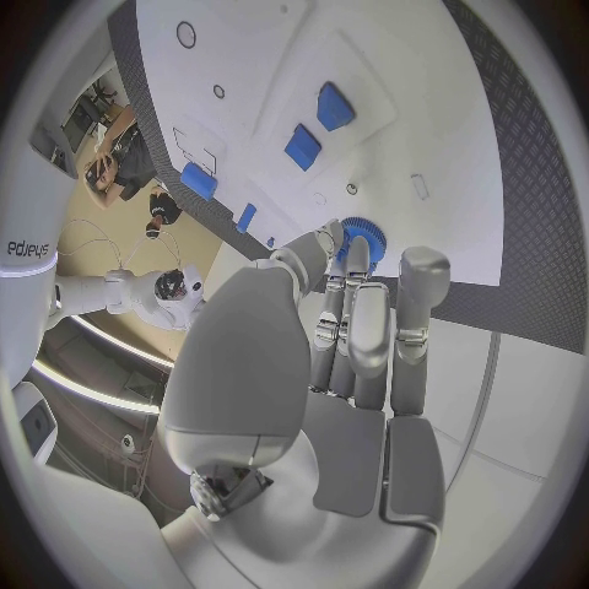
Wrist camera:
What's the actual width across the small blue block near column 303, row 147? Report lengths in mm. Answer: Probably around 21 mm.
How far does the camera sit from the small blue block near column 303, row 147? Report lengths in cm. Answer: It's about 10.1 cm away.
